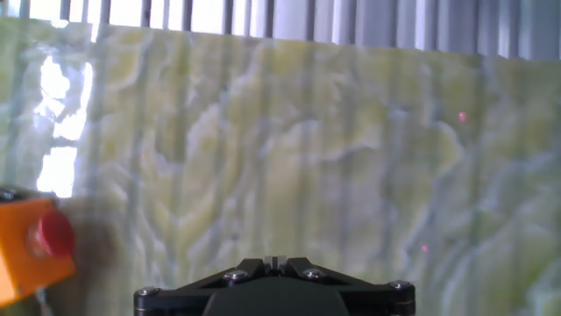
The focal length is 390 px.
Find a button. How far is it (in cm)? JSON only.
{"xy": [53, 235], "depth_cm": 32.1}
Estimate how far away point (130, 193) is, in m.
0.365
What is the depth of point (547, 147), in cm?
35.6
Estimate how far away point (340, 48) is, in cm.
36.7
